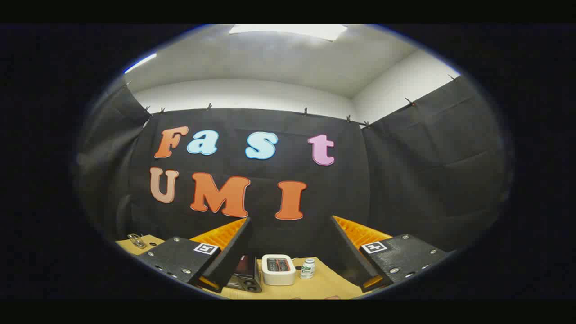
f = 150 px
Measured from the camera, the surface at (384, 230) is 29.4 in away.
From the lens, the surface at (213, 221) is about 27.4 in away.
The surface at (365, 223) has a depth from the camera of 33.5 in.
